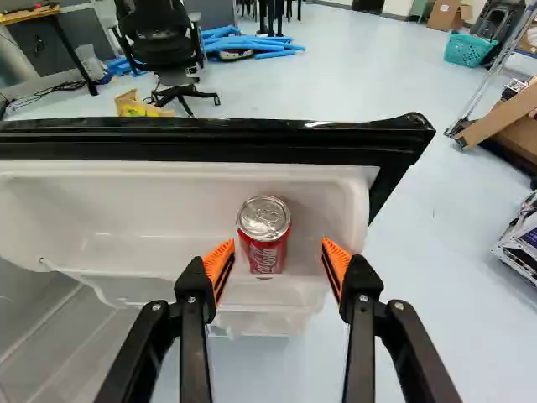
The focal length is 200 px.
> check: width of the can < 2.9 cm? Return a boolean.
False
> What distance separates the can from the camera in centimeters? Leave out the unit.
19.3
